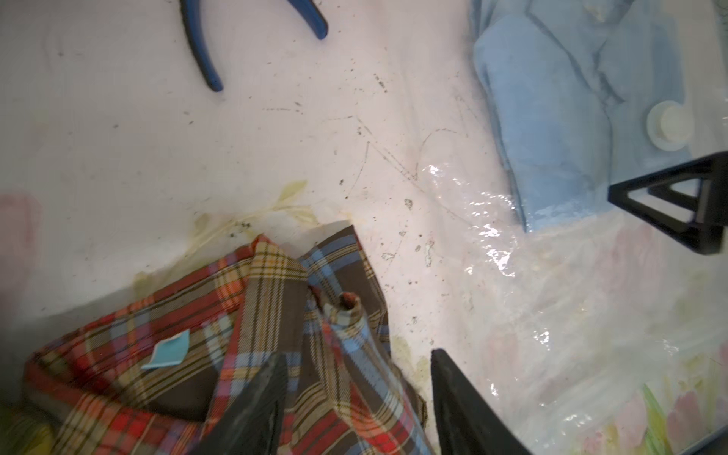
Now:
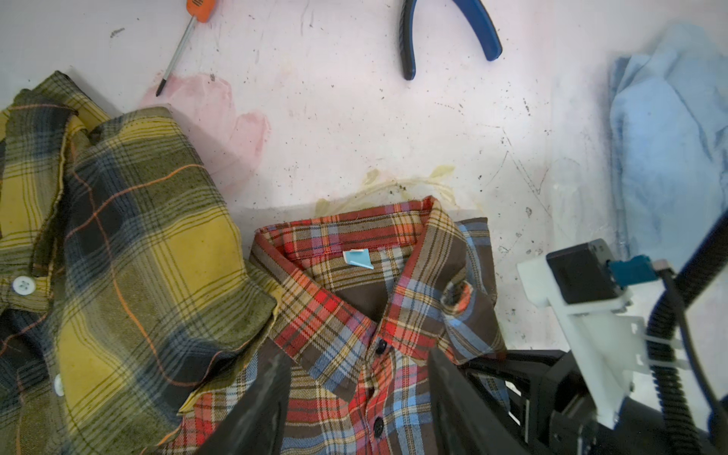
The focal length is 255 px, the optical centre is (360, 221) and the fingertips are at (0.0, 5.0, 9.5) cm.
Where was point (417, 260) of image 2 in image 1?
[241, 328]
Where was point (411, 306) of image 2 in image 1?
[243, 389]
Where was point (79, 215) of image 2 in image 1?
out of view
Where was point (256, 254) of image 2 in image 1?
[26, 393]
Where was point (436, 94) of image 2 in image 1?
[262, 99]
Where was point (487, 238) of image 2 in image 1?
[355, 253]
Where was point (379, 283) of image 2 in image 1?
[208, 369]
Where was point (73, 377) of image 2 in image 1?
out of view
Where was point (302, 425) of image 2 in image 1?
out of view
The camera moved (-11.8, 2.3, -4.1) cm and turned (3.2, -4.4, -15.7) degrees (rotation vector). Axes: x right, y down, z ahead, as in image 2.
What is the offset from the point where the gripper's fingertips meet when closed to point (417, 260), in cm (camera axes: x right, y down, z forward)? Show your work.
Same point in image 1: (241, 328)
Lens distortion: small
With the camera's turn undone = (241, 328) rotated by (-3.2, 4.4, 15.7) degrees = (236, 307)
Parallax in x = 236 − 417 = -181 px
Pixels from centre = 236 − 360 = -124 px
Depth = (focal length × move right − pixels from centre × move ahead) / parallax = (255 × (-11.8) − (-124) × (-4.1)) / (-181) = (-3009 − 508.4) / (-181) = -3517.4 / (-181) = 19.4 cm
Right of the camera ≈ 4.4 cm
Down from the camera ≈ 2.8 cm
Offset = (right, down, depth) − fingertips = (4.4, 2.8, 19.4) − (0.0, 5.0, 9.5) = (4.4, -2.2, 9.9) cm
Would the fingertips close on that exact spot? no
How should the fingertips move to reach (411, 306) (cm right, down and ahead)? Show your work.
Same point in image 1: (243, 389)
Lens distortion: small
With the camera's turn undone = (243, 389) rotated by (-3.2, 4.4, 15.7) degrees = (220, 367)
Parallax in x = 220 − 411 = -191 px
Pixels from centre = 220 − 360 = -140 px
Depth = (focal length × move right − pixels from centre × move ahead) / parallax = (255 × (-11.8) − (-140) × (-4.1)) / (-191) = (-3009 − 574) / (-191) = -3583 / (-191) = 18.8 cm
Right of the camera ≈ 3.8 cm
Down from the camera ≈ 5.8 cm
Offset = (right, down, depth) − fingertips = (3.8, 5.8, 18.8) − (0.0, 5.0, 9.5) = (3.8, 0.8, 9.3) cm
Would the fingertips close on that exact spot? no
